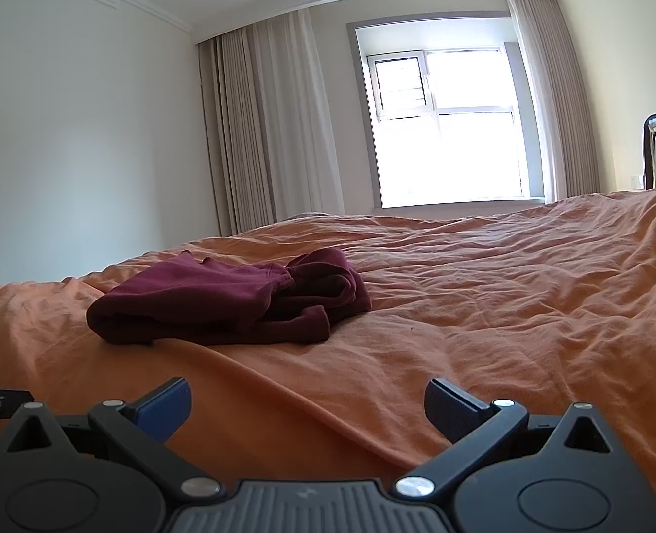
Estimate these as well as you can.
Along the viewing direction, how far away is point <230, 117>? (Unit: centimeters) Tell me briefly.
301cm, roughly.
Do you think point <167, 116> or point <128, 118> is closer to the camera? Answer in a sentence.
The nearer one is point <128, 118>.
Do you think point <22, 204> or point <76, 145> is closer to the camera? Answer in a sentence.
It looks like point <22, 204> is nearer.
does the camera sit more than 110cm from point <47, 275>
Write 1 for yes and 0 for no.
1
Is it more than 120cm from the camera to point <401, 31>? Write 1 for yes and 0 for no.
1
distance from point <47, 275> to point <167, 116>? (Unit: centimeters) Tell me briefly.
Somewhere around 162cm.
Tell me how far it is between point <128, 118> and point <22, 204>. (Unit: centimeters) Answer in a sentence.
I'd say 105cm.
